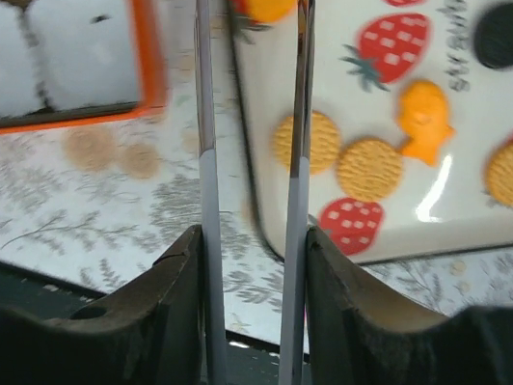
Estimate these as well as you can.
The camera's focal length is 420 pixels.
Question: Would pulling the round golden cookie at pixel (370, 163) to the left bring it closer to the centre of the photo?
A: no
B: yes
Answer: B

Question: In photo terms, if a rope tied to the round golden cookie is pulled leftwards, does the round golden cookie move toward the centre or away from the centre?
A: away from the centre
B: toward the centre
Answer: B

